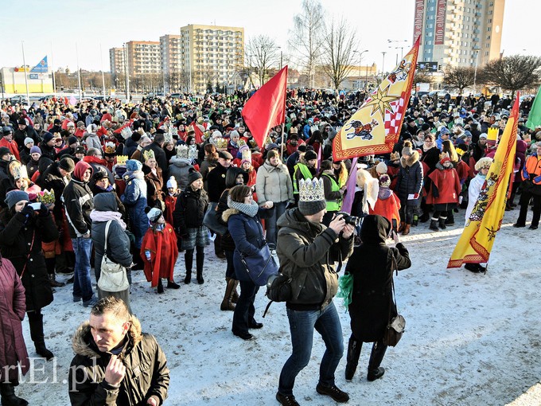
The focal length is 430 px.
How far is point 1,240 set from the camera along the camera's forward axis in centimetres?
411

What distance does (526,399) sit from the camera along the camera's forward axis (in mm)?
3698

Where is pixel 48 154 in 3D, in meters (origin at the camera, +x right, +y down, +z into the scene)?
(-4.47, -0.98, 8.61)

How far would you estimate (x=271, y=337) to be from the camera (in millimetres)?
4826

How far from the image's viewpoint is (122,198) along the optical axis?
632 cm

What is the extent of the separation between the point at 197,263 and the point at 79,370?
407 cm

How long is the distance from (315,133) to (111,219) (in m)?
7.59

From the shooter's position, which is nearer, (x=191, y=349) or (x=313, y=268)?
(x=313, y=268)

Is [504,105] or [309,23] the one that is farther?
[309,23]

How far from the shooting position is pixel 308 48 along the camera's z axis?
146 feet

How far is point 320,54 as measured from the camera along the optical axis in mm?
44217

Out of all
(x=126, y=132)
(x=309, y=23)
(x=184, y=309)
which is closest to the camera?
(x=184, y=309)

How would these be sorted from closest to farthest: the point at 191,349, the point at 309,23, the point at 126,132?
the point at 191,349 < the point at 126,132 < the point at 309,23

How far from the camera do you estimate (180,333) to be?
4.90 m

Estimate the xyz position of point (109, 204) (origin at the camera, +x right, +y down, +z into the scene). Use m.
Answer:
(-1.80, 0.02, 4.80)

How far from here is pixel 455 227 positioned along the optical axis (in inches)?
358

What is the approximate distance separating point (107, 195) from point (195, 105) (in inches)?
1051

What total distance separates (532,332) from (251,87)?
50473 mm

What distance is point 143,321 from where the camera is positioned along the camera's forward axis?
518 centimetres

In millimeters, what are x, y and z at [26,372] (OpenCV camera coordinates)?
(-2066, 1432, 3623)

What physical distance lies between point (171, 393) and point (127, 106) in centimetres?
2329

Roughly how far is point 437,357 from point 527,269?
3330 millimetres

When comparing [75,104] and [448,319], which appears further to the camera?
[75,104]
